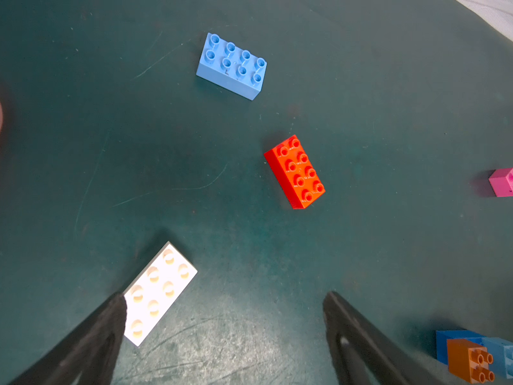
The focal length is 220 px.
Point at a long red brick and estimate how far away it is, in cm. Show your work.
Location: (294, 171)
Edges: (279, 144), (311, 203)
Span in pixels = sqrt((311 - 279)**2 + (203 - 144)**2) = 67 px
Physical span ~ 6.1 cm
Depth = focal length * physical span / span in pixels = 220 * 6.1 / 67 = 20.0 cm
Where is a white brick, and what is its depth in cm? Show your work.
Location: (159, 293)
Edges: (134, 279), (169, 307)
Span in pixels = sqrt((169 - 134)**2 + (307 - 279)**2) = 45 px
Physical span ~ 3.2 cm
Depth = focal length * physical span / span in pixels = 220 * 3.2 / 45 = 15.6 cm
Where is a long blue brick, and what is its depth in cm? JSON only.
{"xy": [231, 66], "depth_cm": 19.9}
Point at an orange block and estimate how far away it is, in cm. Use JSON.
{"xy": [468, 360], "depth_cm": 22.1}
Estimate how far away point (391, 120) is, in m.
0.282
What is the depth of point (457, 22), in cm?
35.6
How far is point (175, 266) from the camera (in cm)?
16.6
